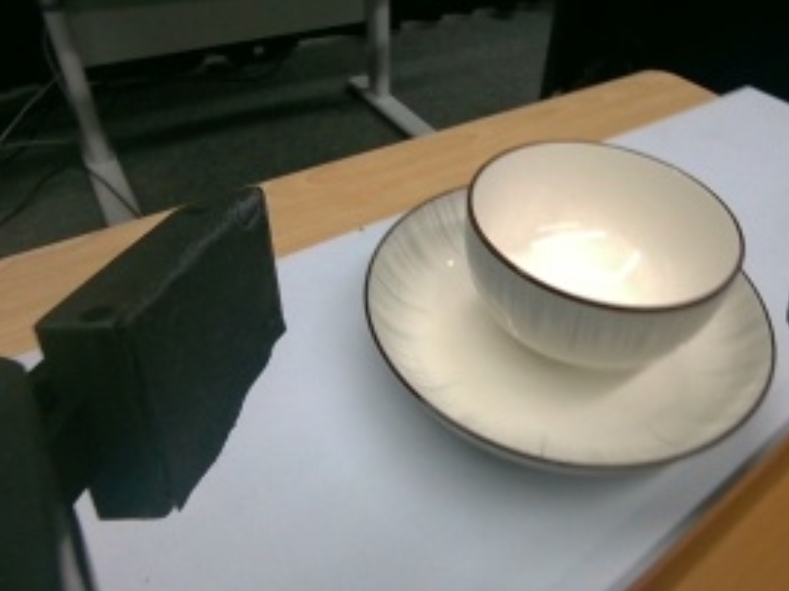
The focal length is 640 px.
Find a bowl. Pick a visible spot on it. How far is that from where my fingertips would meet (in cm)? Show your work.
Where the fingertips would meet: pixel (522, 227), depth: about 10.8 cm
Bowl: pixel (603, 241), depth: about 31.5 cm
Forward = object depth - fingertip depth = 31.5 - 10.8 = 20.7 cm
Right of the fingertips: about 4.9 cm
Down from the fingertips: about -0.2 cm
Straight-line distance = sqrt(forward^2 + right^2 + down^2) = sqrt(20.7^2 + 4.9^2 + (-0.2)^2) = 21.3 cm
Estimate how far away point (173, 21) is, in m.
1.440
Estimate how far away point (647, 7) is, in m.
1.157
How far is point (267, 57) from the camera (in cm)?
207.9
